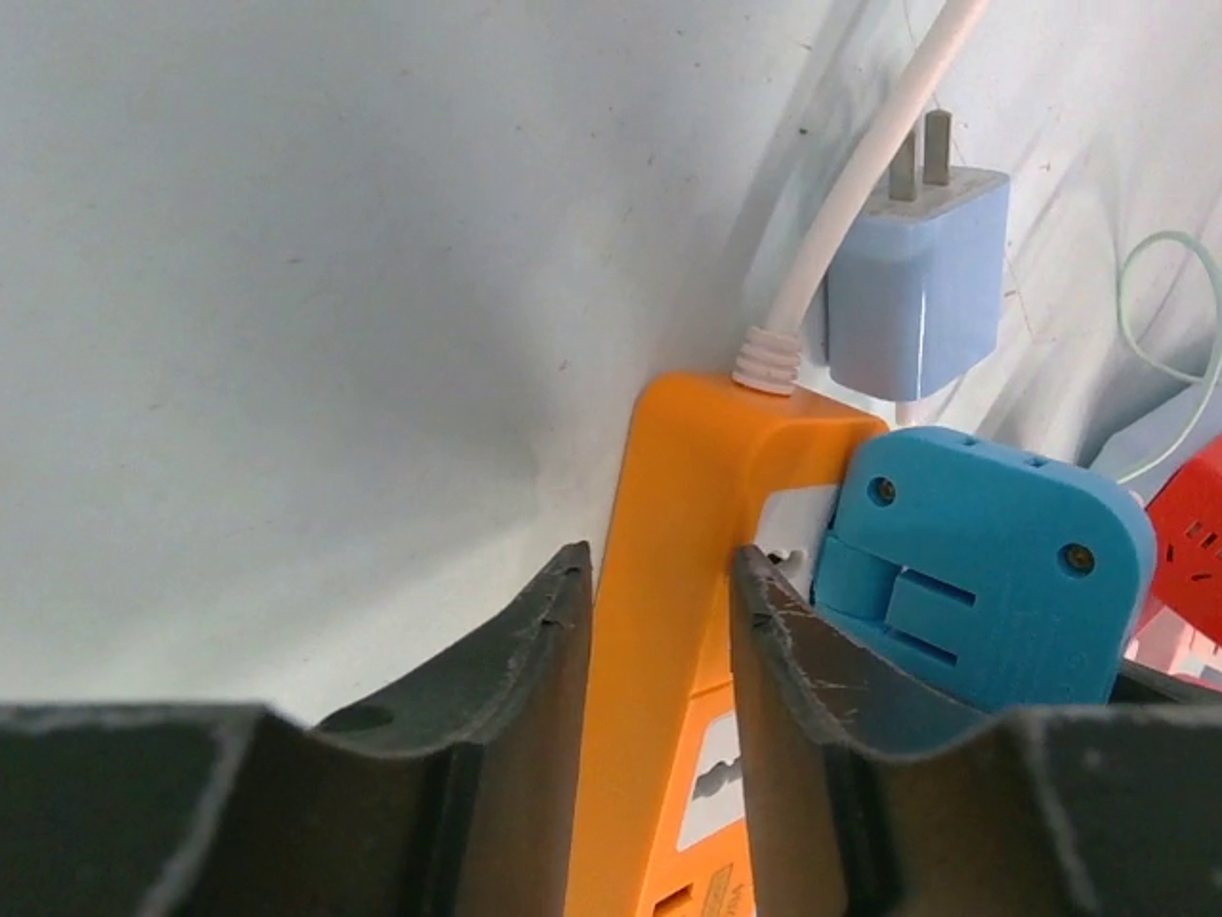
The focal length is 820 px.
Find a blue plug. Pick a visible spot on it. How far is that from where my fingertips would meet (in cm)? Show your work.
Where the fingertips would meet: at (659, 565), depth ≈ 14.9 cm
Blue plug: at (991, 545), depth ≈ 14.5 cm
Forward = object depth − fingertip depth = 14.5 − 14.9 = -0.4 cm
Right of the fingertips ≈ 5.9 cm
Down from the fingertips ≈ -0.4 cm
Straight-line distance = √(forward² + right² + down²) = √((-0.4)² + 5.9² + (-0.4)²) = 5.9 cm
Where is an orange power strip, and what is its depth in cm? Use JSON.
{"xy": [732, 444], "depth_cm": 14.7}
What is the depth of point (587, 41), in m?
0.13
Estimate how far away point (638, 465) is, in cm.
16.1
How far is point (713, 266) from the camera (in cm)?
16.6
